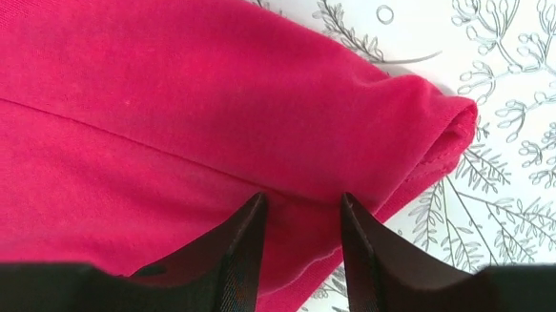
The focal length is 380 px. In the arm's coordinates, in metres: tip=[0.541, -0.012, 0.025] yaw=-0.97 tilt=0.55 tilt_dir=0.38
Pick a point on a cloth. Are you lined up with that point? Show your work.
Cloth: at (151, 112)
Where the gripper would land: (302, 200)
Error right in the image ≈ -0.052 m
Error up in the image ≈ 0.038 m
Image right, in the arm's axes = (cos(yaw), sin(yaw)) = (cos(-0.97), sin(-0.97)) = (0.565, -0.825)
Image up, in the arm's axes = (-sin(yaw), cos(yaw)) = (0.825, 0.565)
Move = error right × image right + error up × image up = -0.052 × (0.565, -0.825) + 0.038 × (0.825, 0.565) = (0.002, 0.064) m
New position = tip + move = (0.541, -0.012) + (0.002, 0.064) = (0.543, 0.052) m
Length of the move = √(0.002² + 0.064²) = 0.064 m
Lined up (within 0.02 m)? 0.064 ≥ 0.02, so no
